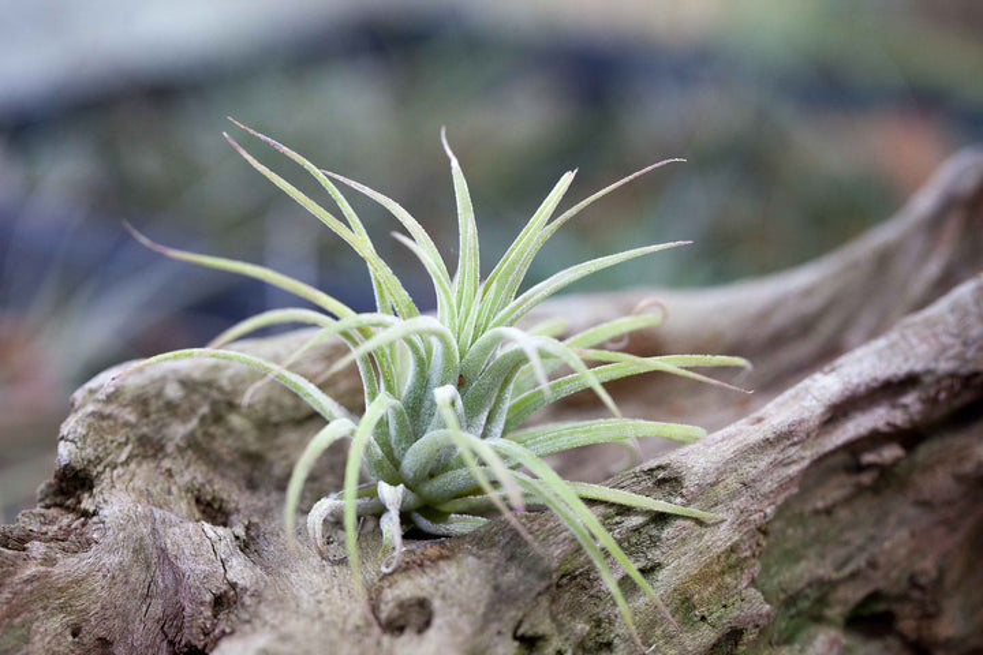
What is the true 3D distance from the green leaf at 249,272 to the rosette of leaves at 458,384 (centimetres)? Reply in plain English.
From the green leaf at 249,272 to the rosette of leaves at 458,384 it is 4.0 cm.
Which has the lower depth value, the point at 120,453 or the green leaf at 249,272? Reply in plain English.
Of the point at 120,453 and the green leaf at 249,272, the one in front from the camera's view is the green leaf at 249,272.
Depth estimate for the point at 225,493, please. Give it in centimetres. Reply in plain English.
Looking through the camera, the point at 225,493 is about 17.0 cm away.
How far apart, point to point, are the point at 120,453 and the point at 98,423 (centimetres)? Reply in plain English.
Taking depth into account, the point at 120,453 and the point at 98,423 are 0.7 cm apart.
Is distance camera to the rosette of leaves smaller than 6.7 cm? Return a boolean.
False
Is the point at 90,521 less than 7 cm away from where the picture was taken? Return a boolean.
False
What depth does the camera see the point at 98,423 at (centimetres)? Reply in plain English.
The range from the camera to the point at 98,423 is 16.3 cm.
